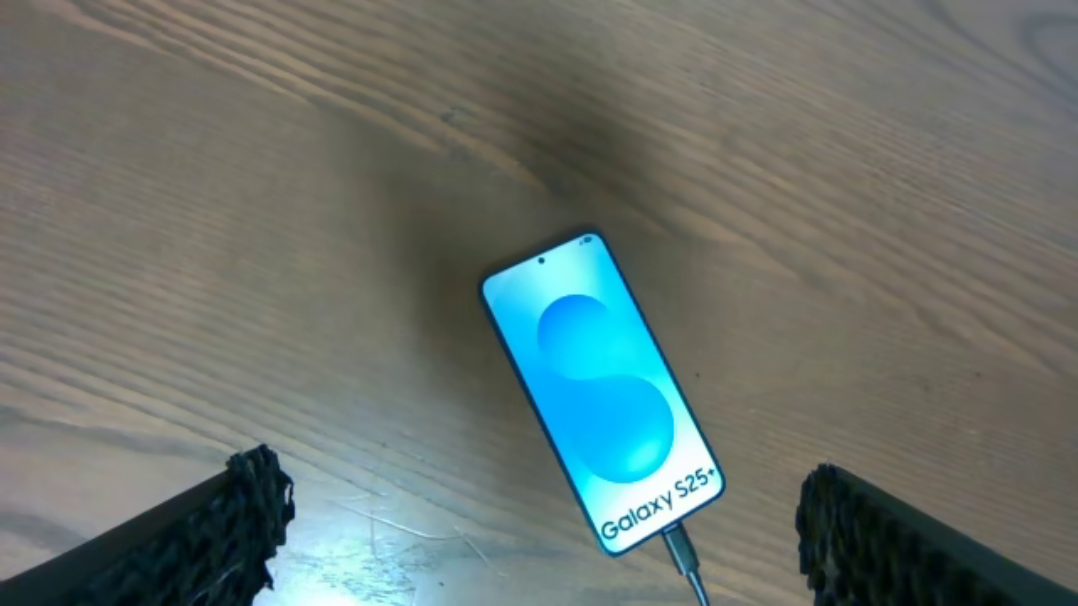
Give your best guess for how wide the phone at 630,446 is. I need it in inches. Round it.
roughly 3 in
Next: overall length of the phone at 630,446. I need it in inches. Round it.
Estimated 6 in.
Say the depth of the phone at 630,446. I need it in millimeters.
It's about 282 mm away.
